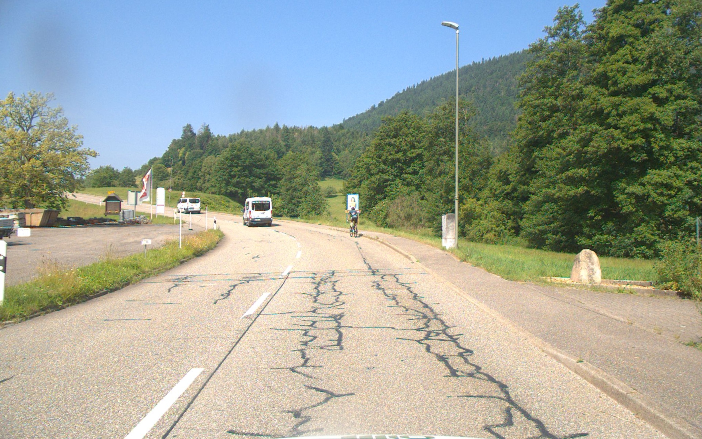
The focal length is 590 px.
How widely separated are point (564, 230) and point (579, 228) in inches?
73.1

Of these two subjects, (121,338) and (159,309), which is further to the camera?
(159,309)

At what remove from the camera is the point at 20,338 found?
7882 mm

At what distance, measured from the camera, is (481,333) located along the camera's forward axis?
742 centimetres

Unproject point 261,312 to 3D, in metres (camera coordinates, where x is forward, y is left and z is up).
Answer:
(9.29, 1.50, -1.45)

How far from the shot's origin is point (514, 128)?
188 ft

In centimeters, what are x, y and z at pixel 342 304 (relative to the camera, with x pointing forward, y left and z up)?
(986, 23, -140)

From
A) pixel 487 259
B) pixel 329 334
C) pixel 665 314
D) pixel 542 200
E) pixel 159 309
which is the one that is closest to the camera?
pixel 329 334

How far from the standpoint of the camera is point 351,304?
9869 mm

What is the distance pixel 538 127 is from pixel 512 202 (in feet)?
34.4

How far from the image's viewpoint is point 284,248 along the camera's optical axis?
82.3ft

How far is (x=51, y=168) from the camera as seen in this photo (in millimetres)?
47601

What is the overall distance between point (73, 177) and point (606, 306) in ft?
169

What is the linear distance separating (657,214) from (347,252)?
105 feet

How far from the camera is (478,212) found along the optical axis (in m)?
64.0

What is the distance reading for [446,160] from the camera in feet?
250

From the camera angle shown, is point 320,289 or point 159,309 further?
point 320,289

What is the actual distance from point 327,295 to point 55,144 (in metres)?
44.3

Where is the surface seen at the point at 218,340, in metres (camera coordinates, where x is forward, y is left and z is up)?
(7.23, 1.69, -1.45)

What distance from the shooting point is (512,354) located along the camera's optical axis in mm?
6299

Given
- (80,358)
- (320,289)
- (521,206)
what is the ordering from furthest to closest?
1. (521,206)
2. (320,289)
3. (80,358)

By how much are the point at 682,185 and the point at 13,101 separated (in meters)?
51.4

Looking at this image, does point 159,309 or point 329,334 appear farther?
point 159,309
